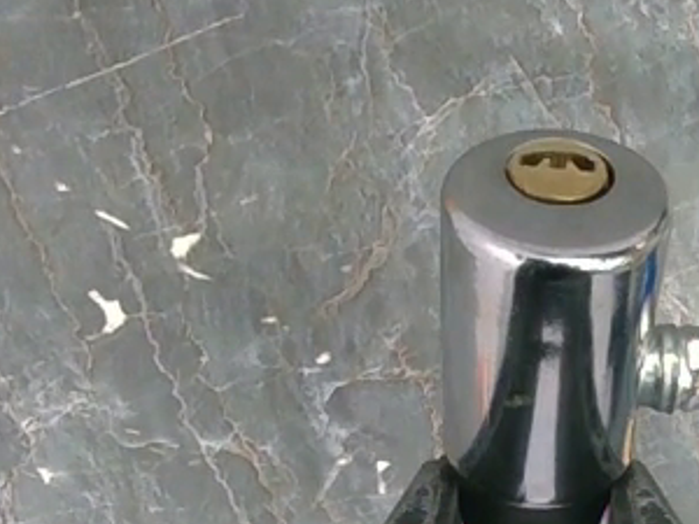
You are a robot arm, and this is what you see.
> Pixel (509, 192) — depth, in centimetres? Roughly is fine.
10
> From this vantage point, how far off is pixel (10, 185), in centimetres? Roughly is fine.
26
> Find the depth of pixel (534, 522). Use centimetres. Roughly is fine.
12
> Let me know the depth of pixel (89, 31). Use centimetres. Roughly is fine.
25
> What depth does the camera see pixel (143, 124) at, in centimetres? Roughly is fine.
25
